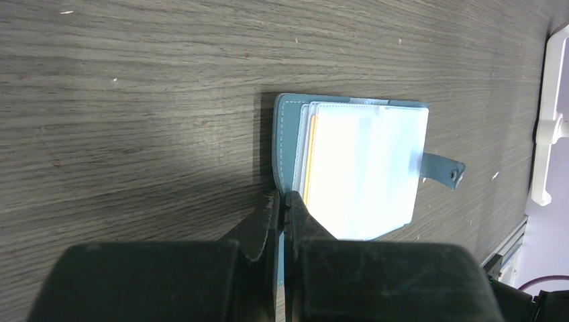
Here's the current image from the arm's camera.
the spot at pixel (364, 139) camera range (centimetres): 18.3
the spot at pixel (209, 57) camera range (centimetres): 11.7
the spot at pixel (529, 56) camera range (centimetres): 40.8
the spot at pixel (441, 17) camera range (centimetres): 22.9
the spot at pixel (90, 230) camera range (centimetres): 10.2
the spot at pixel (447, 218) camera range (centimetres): 32.9
